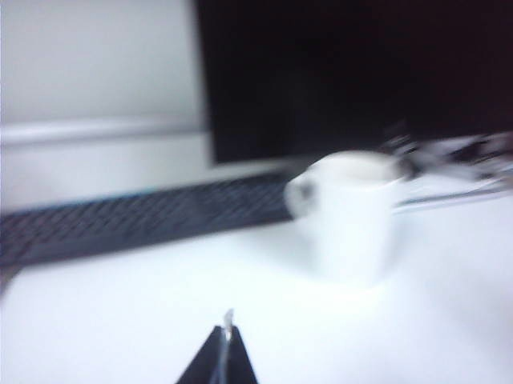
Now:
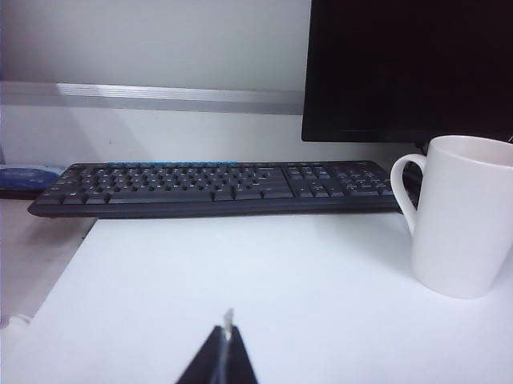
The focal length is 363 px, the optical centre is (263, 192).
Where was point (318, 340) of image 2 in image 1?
hidden
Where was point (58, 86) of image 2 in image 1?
out of view
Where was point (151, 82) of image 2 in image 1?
[55, 115]
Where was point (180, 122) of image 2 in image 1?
[92, 152]
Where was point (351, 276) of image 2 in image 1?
[267, 288]
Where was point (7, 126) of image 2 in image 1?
out of view
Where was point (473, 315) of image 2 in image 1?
[367, 306]
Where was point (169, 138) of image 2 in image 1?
[83, 169]
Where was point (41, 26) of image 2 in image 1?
out of view
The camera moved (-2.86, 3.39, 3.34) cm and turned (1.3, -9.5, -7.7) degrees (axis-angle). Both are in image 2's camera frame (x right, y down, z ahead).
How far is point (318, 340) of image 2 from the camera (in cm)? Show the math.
In image 1: hidden, so can't triangulate
Depth: about 26.1 cm
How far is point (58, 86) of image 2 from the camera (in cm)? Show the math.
In image 1: out of view, so can't triangulate
Depth: about 56.1 cm
